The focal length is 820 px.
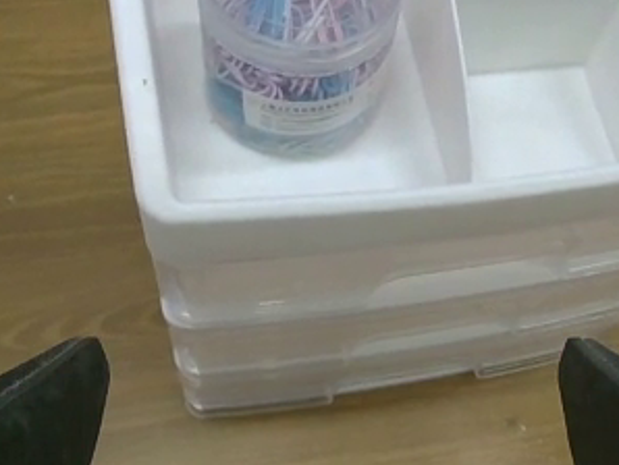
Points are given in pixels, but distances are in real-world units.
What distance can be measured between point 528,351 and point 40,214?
285mm

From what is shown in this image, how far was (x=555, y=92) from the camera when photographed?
28.8 centimetres

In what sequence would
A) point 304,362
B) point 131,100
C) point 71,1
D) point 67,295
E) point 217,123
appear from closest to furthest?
point 131,100 < point 217,123 < point 304,362 < point 67,295 < point 71,1

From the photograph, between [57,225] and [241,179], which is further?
[57,225]

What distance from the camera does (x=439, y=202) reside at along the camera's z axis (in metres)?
0.24

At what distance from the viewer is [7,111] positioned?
1.653 feet

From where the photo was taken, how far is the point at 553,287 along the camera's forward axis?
34.3cm

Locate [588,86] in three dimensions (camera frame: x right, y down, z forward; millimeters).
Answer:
(101, -53, 288)

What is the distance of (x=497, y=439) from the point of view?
438mm

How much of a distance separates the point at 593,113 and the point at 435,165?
0.211 ft

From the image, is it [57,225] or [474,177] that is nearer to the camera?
[474,177]

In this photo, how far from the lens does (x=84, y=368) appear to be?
0.14 meters

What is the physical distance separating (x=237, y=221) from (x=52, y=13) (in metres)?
0.36

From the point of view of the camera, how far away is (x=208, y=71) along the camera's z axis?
25.5 cm

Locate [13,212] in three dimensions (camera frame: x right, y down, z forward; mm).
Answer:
(-168, -11, 476)

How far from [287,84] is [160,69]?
5.3 centimetres

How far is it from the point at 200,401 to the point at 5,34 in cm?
27.6

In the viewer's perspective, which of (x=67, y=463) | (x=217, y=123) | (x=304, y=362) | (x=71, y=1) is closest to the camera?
(x=67, y=463)

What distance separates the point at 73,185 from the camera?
0.49 m

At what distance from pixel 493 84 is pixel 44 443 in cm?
21.2

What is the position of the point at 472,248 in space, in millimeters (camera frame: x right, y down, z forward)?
(59, 6, 292)

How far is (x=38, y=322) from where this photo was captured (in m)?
0.45

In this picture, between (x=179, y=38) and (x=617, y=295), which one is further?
(x=617, y=295)
